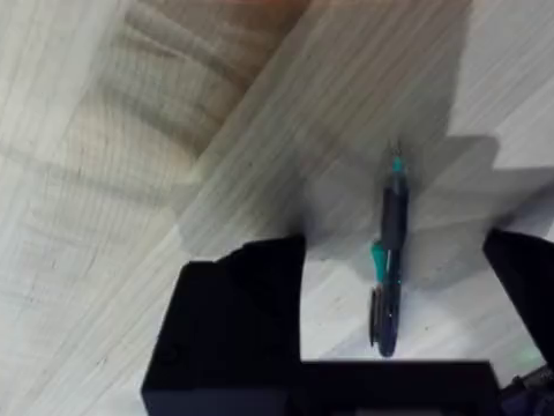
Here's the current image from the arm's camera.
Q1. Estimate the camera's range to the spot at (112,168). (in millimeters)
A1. 172

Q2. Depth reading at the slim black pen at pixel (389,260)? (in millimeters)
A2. 207

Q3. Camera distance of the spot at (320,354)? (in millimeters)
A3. 264

